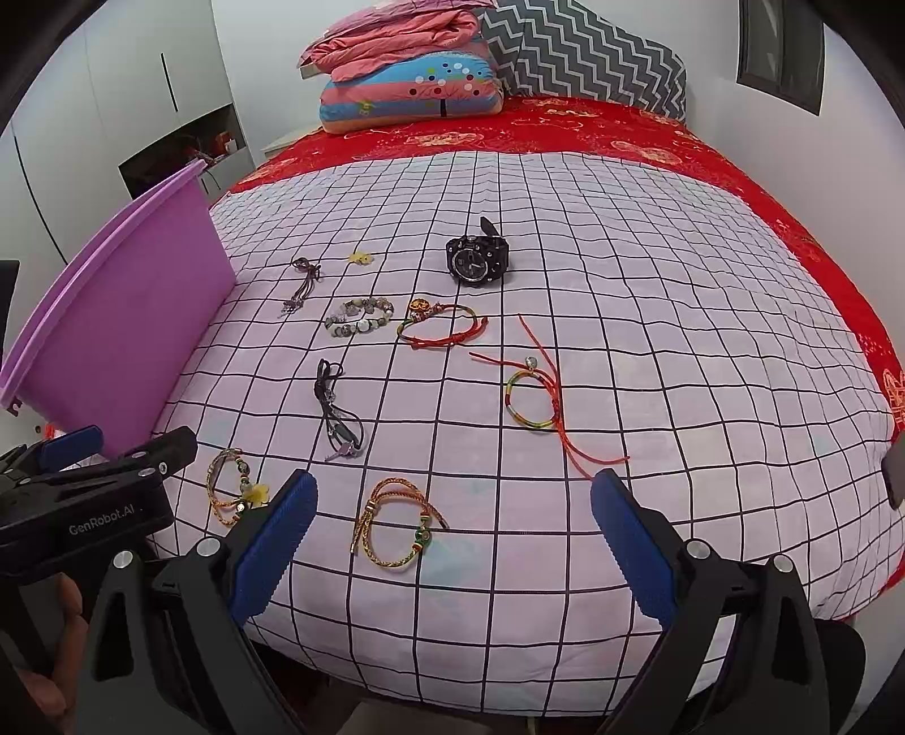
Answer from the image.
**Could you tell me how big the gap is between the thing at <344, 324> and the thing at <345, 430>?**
About 37 mm.

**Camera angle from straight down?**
About 39 deg.

